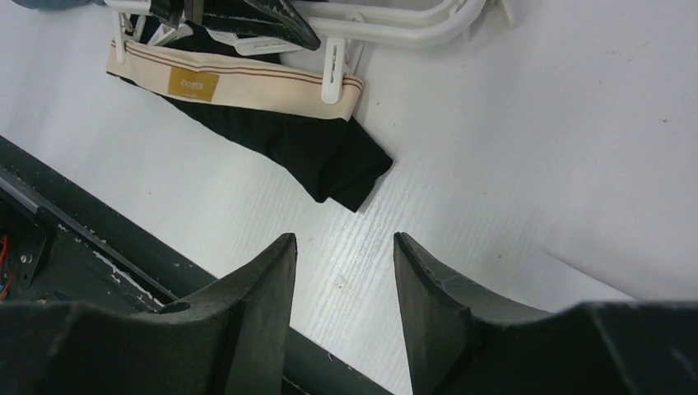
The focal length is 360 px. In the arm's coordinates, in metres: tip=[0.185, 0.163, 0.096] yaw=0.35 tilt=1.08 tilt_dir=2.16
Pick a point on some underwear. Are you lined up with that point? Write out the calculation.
Underwear: at (248, 96)
Spot straight below the gripper: (400, 242)
Offset right in the image ≈ -0.112 m
Offset up in the image ≈ 0.111 m
Image right, in the arm's axes = (cos(yaw), sin(yaw)) = (cos(0.35), sin(0.35)) = (0.939, 0.343)
Image up, in the arm's axes = (-sin(yaw), cos(yaw)) = (-0.343, 0.939)
Move = offset right × image right + offset up × image up = -0.112 × (0.939, 0.343) + 0.111 × (-0.343, 0.939) = (-0.143, 0.066) m
Target = tip + move = (0.185, 0.163) + (-0.143, 0.066) = (0.042, 0.229) m
Length of the move = √((-0.143)² + 0.066²) = 0.157 m
Lined up (within 0.02 m)? 0.157 ≥ 0.02, so no
